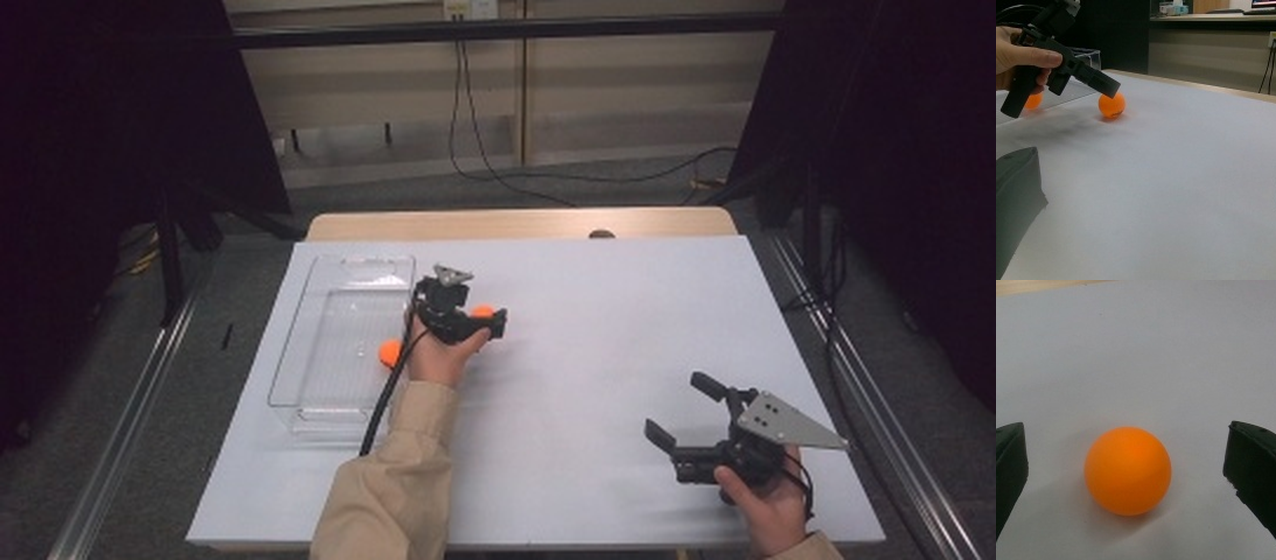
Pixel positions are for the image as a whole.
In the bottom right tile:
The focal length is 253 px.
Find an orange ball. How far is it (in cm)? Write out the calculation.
Position in the image: (1128, 470)
Endpoints: (1127, 427), (1127, 516)
Apparent size = 516 - 427 = 89 px
True size ~ 3.8 cm
Distance = focal length * true size / apparent size = 253 * 3.8 / 89 = 10.8 cm
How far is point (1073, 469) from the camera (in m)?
0.134
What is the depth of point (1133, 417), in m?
0.158
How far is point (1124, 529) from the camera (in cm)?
12.0
